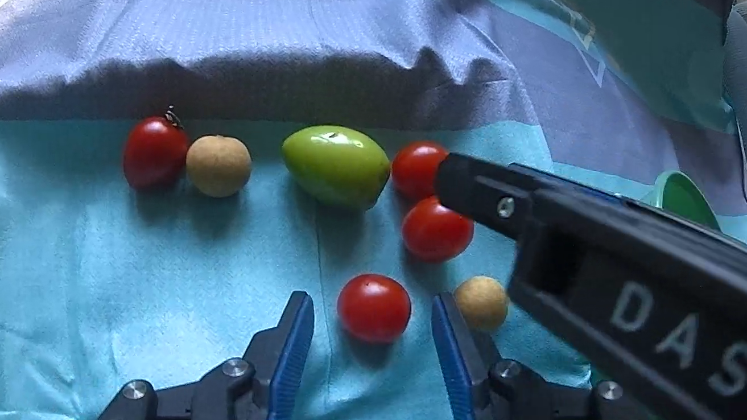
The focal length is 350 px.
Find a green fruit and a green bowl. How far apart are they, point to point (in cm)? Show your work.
Green fruit: at (341, 167), depth ≈ 13.2 cm
Green bowl: at (676, 194), depth ≈ 18.0 cm
Gap in the image plane ≈ 22.4 cm
Depth gap = 18.0 − 13.2 = 4.8 cm
Distance = √(gap in the image plane² + depth gap²) = √(22.4² + 4.8²) = 22.9 cm
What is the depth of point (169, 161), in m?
0.118
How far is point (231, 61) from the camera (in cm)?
12.5
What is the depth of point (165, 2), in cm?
14.3
